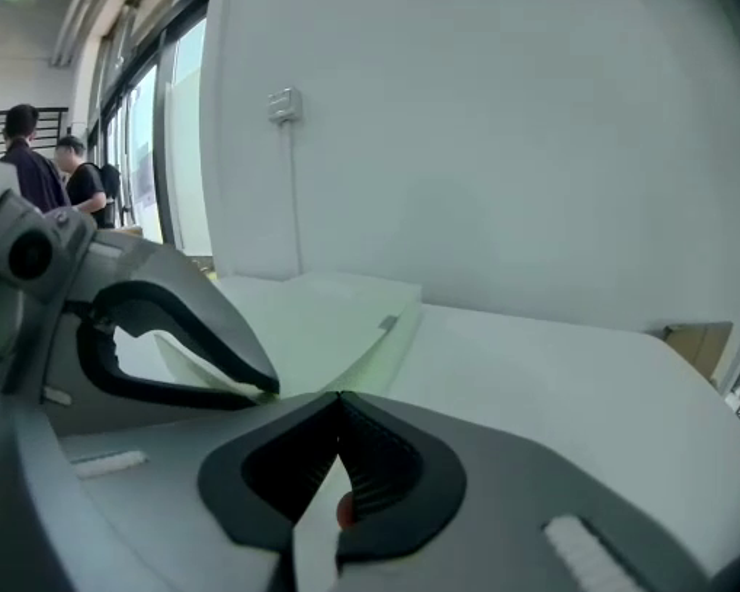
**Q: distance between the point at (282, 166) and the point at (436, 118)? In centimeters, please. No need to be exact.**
The distance is about 41 centimeters.

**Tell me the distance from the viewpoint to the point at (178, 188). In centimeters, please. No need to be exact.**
106 centimeters, roughly.

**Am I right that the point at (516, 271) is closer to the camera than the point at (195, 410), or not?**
No.

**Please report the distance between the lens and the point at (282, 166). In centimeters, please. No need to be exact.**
52 centimeters or so.

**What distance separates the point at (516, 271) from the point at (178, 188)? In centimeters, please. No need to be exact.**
Straight line: 186 centimeters.

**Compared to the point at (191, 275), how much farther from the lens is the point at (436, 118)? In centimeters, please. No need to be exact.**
Estimated 30 centimeters.

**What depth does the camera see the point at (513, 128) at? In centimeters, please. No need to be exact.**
That's 35 centimeters.

